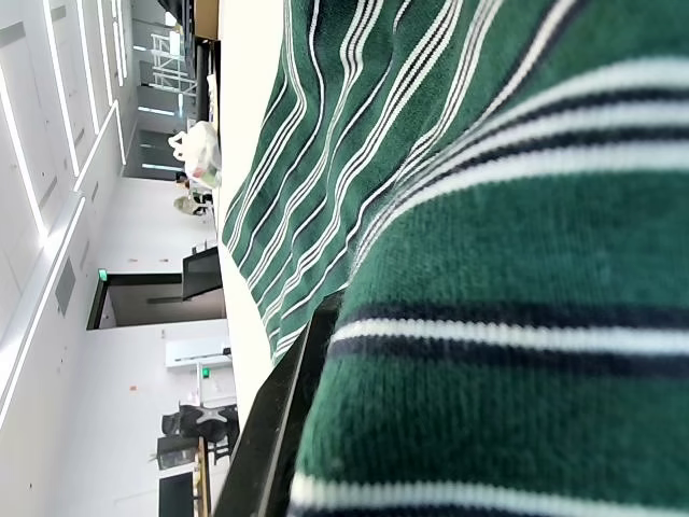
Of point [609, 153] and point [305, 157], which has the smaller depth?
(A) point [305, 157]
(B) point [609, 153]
(B)
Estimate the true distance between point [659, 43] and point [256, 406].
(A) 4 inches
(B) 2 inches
(A)
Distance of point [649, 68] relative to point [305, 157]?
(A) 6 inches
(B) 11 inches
(A)
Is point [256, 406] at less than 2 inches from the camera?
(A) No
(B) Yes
(A)
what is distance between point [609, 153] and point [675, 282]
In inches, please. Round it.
1 inch
